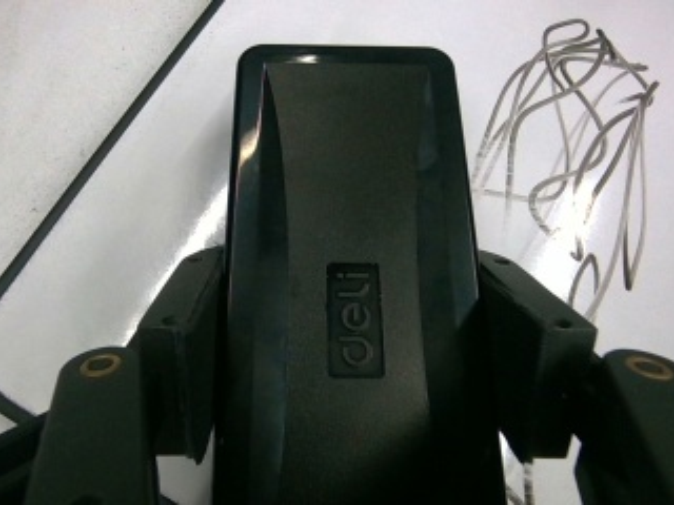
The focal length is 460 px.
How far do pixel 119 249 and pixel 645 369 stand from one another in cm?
11.3

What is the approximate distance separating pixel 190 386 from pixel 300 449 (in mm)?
20

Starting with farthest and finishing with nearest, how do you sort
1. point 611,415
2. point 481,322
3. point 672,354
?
point 672,354 > point 481,322 > point 611,415

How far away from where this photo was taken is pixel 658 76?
14.5cm

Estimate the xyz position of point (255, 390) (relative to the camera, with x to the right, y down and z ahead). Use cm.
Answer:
(-1.3, 2.2, 7.2)

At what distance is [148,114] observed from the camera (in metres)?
0.129

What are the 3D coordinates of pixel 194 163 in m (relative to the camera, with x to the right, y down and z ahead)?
(-0.040, -0.025, 0.126)

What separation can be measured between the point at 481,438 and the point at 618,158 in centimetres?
10.0

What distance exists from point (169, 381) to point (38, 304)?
71 mm

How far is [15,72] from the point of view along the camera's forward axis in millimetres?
134

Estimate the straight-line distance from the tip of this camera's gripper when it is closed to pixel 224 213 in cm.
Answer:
3.7

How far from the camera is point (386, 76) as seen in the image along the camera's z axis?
0.091 metres

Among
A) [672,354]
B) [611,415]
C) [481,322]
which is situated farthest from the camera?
[672,354]

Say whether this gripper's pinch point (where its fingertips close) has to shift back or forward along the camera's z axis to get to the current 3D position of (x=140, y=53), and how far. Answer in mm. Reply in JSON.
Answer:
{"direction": "forward", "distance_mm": 25}

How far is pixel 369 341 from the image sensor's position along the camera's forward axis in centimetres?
7.6

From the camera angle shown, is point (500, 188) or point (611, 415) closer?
point (611, 415)

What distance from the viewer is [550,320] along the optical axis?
0.220ft

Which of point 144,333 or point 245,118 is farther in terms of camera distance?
point 245,118

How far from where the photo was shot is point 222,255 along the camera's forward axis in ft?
0.291

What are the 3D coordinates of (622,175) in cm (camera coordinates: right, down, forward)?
(7.9, -2.1, 13.3)

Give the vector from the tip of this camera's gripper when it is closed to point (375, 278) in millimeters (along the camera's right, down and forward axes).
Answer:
(5, -3, -34)

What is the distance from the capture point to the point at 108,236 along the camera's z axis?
0.385ft

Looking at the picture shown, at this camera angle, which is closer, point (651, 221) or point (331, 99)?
point (331, 99)

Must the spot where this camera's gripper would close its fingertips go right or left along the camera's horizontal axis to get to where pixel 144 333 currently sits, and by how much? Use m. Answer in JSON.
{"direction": "left", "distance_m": 0.029}

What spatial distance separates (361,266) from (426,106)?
3.5 cm

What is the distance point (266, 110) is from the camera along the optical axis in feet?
0.286
